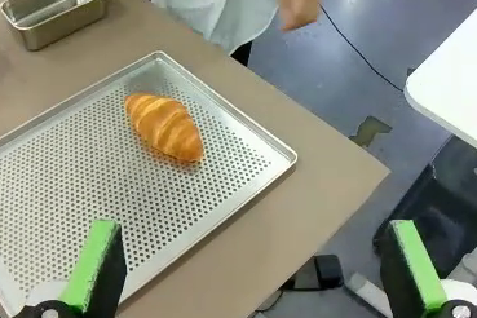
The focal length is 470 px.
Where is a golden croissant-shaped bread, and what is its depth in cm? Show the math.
Position in the image: (164, 123)
Edges: (154, 147), (177, 100)
Span in pixels = sqrt((177 - 154)**2 + (147 - 100)**2) = 52 px
Real span ~ 6.9 cm
Distance from the camera = focal length * real span / span in pixels = 470 * 6.9 / 52 = 62.4 cm
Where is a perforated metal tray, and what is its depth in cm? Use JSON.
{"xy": [26, 198], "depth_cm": 54.6}
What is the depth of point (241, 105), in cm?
69.0
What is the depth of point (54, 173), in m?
0.576
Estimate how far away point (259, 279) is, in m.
0.496
